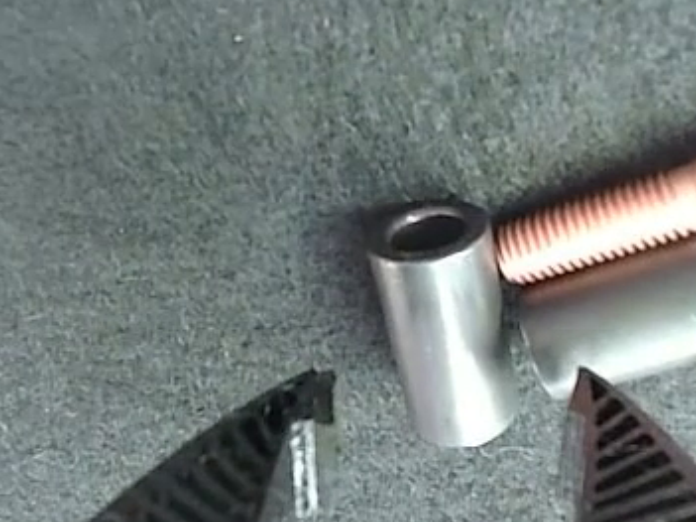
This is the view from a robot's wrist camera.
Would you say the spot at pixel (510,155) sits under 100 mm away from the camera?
Nope.
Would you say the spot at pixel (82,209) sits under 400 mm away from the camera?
Yep.
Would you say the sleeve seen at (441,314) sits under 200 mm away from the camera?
Yep.
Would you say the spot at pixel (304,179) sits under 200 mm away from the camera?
Yep.
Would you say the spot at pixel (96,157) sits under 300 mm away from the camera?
Yep.
